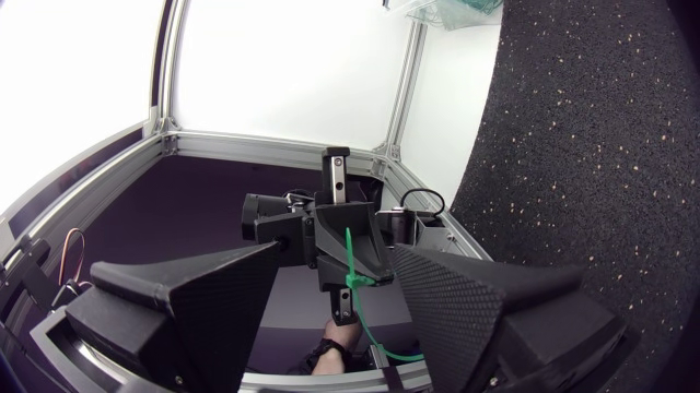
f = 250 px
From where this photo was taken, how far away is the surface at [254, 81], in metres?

0.676

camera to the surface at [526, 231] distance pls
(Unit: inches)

11.4

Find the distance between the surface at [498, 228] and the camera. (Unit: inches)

13.8

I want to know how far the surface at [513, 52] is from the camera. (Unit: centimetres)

31.3

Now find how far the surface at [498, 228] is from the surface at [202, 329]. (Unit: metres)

0.424

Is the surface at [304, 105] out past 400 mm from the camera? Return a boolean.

True

